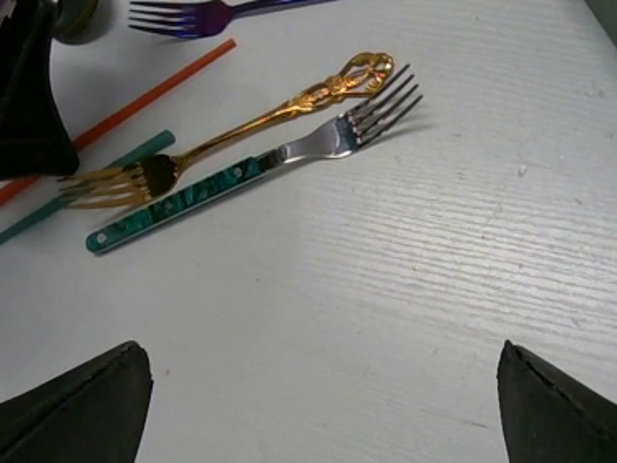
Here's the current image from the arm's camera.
Input: How far from the tips of my gripper is the red-orange chopstick at 97,131?
(a) 0.317 m (b) 0.591 m (c) 1.102 m
Output: (a) 0.317 m
Input: Determine whether the purple fork at 186,20 is positioned to the right of the gripper in the frame.
(a) No (b) Yes
Output: (a) No
Input: how far ahead along the gripper direction is the purple fork at 186,20
(a) 0.298 m (b) 0.582 m (c) 2.217 m (d) 1.136 m
Output: (a) 0.298 m
Input: find the forward offset of the gold fork at 123,186 from the fingertips along the gripper's pointing direction
(a) 0.730 m (b) 0.209 m (c) 0.391 m (d) 0.112 m
Output: (b) 0.209 m
Input: can u tell if the gold fork at 123,186 is left or right of gripper
(a) right (b) left
Output: (b) left
